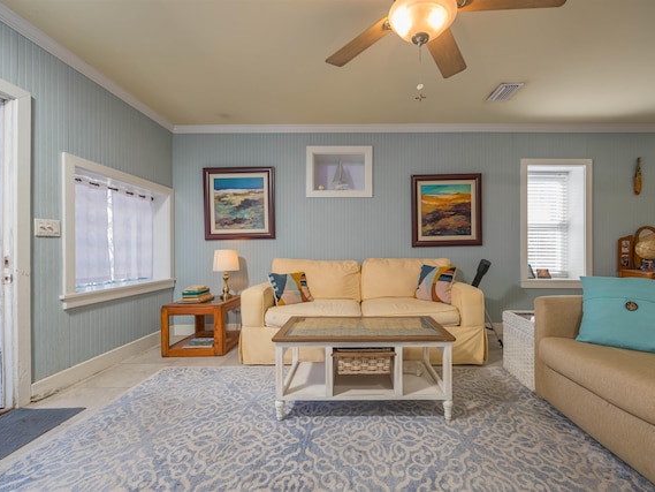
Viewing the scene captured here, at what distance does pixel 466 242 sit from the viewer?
336 centimetres

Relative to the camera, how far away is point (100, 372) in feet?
8.12

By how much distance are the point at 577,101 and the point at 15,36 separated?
4557 mm

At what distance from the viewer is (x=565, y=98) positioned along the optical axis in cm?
269

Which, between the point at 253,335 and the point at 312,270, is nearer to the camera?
the point at 253,335

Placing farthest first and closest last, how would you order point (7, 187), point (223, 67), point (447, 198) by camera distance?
1. point (447, 198)
2. point (223, 67)
3. point (7, 187)

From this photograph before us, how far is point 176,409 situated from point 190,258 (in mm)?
2031

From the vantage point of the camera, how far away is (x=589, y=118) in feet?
10.1

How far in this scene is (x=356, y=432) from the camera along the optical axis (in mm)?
1570

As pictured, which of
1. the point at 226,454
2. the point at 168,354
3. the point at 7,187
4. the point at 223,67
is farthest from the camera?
the point at 168,354

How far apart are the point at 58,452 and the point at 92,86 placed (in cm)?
261

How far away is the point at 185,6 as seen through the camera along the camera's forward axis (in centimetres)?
179

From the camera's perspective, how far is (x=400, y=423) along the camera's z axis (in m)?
1.63

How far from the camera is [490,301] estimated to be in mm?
3356

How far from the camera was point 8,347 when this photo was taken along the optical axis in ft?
6.37

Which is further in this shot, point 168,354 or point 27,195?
point 168,354

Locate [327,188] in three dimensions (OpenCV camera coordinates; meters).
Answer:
(0.01, -0.72, 3.61)

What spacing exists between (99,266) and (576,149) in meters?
5.26

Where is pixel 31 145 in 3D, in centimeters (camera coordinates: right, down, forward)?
(-197, -67, 205)

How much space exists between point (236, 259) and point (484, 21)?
9.64 feet

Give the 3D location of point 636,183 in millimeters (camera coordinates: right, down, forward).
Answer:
(3683, -739, 3230)

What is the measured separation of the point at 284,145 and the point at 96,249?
2.14 meters
